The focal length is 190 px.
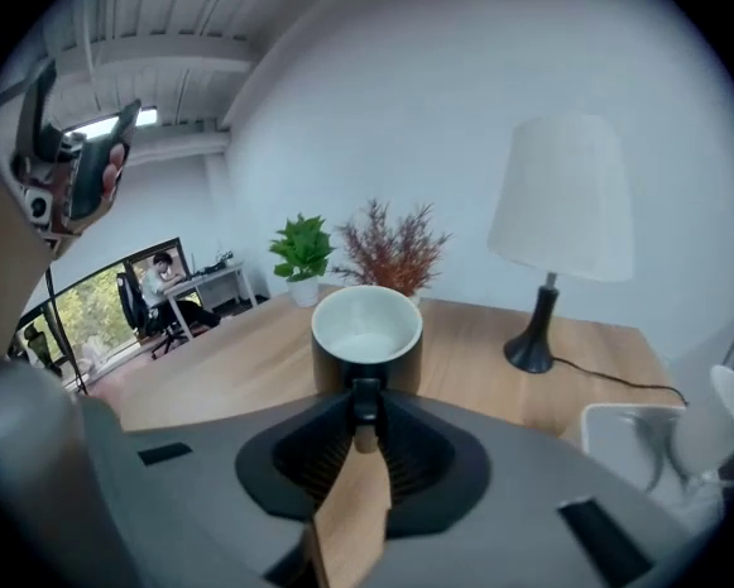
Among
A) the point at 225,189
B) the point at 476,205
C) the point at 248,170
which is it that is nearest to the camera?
the point at 476,205

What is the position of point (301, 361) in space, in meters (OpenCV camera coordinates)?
(-0.144, 0.147, 0.394)

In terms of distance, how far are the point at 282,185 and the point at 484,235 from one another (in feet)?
5.975

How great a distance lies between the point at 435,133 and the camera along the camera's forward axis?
29.53 inches

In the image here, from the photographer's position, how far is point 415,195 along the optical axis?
38.15 inches

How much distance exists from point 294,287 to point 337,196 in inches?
38.48

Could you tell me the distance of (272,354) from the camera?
422 millimetres

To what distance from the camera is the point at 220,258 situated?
2.462 metres

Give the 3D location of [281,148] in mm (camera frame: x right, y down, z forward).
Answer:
(-816, -1389, 1468)

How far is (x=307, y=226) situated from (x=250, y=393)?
50.3cm

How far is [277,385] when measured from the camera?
0.332 metres

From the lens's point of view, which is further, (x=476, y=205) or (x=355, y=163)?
(x=355, y=163)

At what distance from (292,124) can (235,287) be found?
3084 mm

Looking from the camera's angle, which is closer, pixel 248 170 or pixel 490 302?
pixel 490 302

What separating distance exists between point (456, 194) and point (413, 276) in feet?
2.366

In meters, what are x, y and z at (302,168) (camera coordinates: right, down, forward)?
(-0.546, -1.067, 1.409)

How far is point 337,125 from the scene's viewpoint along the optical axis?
103.7cm

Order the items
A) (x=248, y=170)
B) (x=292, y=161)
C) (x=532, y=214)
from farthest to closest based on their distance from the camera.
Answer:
(x=248, y=170) > (x=292, y=161) > (x=532, y=214)

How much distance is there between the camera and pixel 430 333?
1.402ft

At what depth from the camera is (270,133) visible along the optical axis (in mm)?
1466

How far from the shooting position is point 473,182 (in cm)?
75.4

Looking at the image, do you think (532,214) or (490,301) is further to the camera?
(490,301)

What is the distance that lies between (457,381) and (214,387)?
0.489 metres
